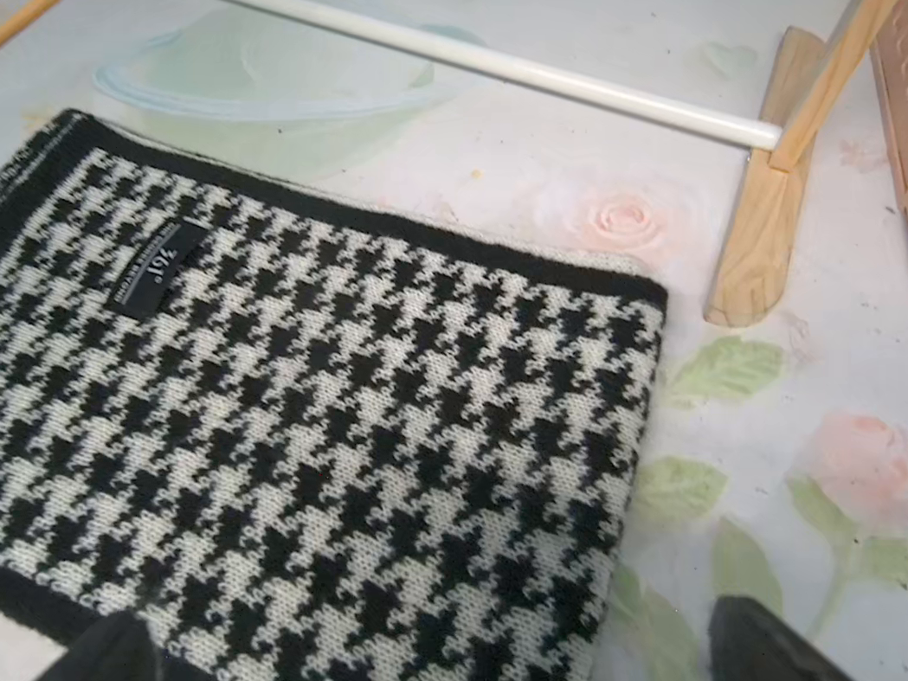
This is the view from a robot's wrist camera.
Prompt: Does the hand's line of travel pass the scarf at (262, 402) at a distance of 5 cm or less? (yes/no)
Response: no

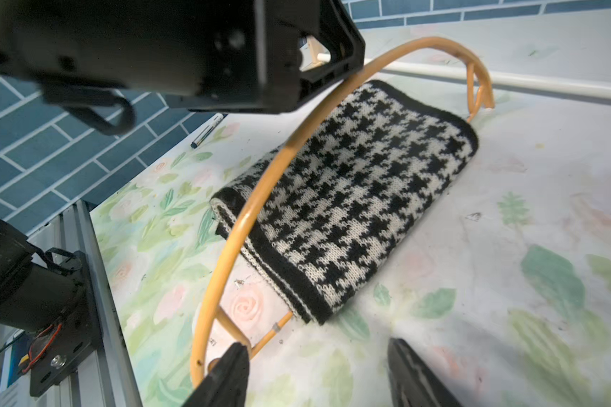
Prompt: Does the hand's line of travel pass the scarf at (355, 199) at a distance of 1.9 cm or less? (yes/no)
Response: no

